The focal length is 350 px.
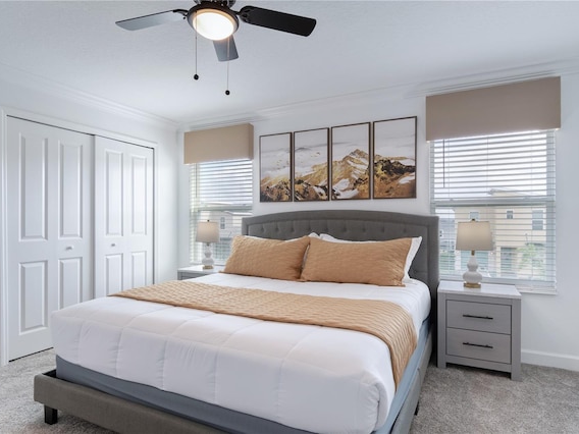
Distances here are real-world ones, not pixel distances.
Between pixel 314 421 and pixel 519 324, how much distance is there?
6.70ft

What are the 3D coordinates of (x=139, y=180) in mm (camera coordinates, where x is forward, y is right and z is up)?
(4224, -1825, 440)

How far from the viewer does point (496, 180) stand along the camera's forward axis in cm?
306

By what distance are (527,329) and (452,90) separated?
222 cm

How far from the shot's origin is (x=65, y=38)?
8.10 ft

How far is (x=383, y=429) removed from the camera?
1.40m

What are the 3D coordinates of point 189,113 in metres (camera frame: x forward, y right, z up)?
(4.25, -1.23, 1.27)

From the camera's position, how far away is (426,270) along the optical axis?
3101 millimetres

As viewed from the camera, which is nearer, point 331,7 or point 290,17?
point 290,17

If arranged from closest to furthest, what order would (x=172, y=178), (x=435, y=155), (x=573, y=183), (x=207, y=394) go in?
(x=207, y=394) → (x=573, y=183) → (x=435, y=155) → (x=172, y=178)

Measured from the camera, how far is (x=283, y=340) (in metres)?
1.47

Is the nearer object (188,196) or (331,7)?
(331,7)

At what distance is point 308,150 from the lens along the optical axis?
384cm

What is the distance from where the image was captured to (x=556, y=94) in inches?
110

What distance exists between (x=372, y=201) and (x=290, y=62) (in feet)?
5.12

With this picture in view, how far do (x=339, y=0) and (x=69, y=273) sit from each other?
11.2 ft

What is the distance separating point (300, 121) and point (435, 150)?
1.49 meters

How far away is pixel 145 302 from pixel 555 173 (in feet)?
10.9

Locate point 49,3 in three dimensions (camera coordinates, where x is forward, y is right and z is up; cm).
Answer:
(208, -143, 128)

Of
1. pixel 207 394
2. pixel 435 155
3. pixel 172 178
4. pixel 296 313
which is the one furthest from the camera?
pixel 172 178

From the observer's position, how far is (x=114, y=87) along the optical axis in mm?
3380

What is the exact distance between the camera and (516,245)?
2.99 meters

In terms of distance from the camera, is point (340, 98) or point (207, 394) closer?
point (207, 394)
